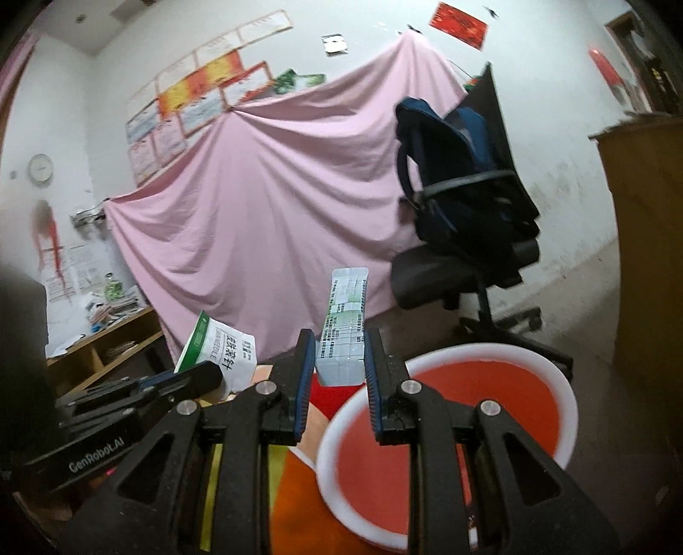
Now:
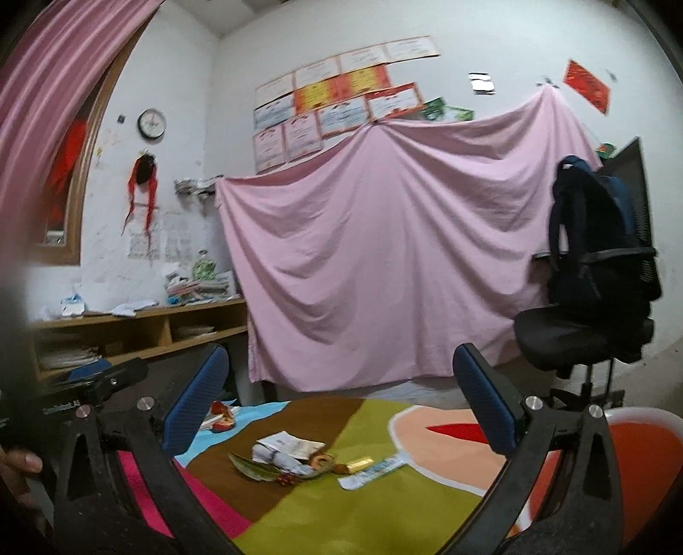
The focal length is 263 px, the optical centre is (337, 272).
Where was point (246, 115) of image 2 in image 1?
[121, 131]
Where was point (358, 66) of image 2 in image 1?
[213, 57]
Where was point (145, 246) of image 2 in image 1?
[61, 287]
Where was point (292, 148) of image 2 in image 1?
[162, 154]
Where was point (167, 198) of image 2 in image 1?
[68, 235]
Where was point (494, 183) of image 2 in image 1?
[348, 138]
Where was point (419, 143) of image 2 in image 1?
[271, 119]
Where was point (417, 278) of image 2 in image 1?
[291, 245]
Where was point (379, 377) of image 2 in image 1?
[286, 344]
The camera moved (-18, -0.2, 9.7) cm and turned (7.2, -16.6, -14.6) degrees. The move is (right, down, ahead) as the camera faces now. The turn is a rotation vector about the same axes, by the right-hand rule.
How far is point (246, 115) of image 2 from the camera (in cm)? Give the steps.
In image 1: (121, 131)
Lens distortion: too large to triangulate
Estimated depth ≈ 137.3 cm
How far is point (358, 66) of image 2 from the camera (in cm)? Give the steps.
In image 1: (213, 57)
Lens distortion: too large to triangulate
Estimated depth ≈ 112.2 cm
